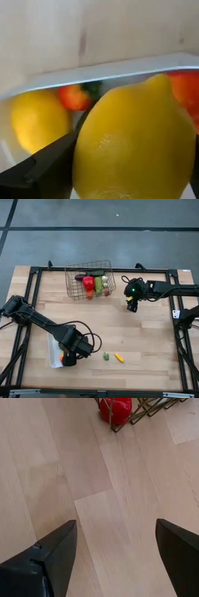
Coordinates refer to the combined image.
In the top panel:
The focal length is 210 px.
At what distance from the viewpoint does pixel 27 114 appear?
16.6 centimetres

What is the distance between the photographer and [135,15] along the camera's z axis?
18.0 centimetres

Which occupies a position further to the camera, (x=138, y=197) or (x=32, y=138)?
(x=32, y=138)

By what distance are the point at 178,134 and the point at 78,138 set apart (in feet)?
0.134

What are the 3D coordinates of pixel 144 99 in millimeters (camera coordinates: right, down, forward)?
(18, 0, 82)

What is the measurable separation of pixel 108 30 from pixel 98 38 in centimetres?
1.1

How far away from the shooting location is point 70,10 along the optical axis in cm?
18.2

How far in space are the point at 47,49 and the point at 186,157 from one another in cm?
15.9

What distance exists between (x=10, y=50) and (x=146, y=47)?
12.6 cm

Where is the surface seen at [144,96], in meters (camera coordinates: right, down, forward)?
(0.018, -0.001, 0.082)

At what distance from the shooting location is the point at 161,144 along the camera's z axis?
0.077 metres

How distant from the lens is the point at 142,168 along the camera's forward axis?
7.6 centimetres

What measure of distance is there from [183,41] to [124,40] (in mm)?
53

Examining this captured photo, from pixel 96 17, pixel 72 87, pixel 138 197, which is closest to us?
pixel 138 197

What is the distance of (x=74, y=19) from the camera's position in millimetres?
184

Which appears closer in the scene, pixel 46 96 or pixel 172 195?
pixel 172 195

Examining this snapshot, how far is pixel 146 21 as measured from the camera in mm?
182

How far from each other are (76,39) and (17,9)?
56 millimetres

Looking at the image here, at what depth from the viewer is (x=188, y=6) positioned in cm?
17.5

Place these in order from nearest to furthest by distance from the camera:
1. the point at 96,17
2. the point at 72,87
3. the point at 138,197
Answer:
the point at 138,197, the point at 72,87, the point at 96,17

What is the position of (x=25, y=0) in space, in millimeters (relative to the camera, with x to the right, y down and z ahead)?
(-63, -84, 180)

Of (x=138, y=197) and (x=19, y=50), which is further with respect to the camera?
(x=19, y=50)

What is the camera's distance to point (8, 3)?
18.2 cm
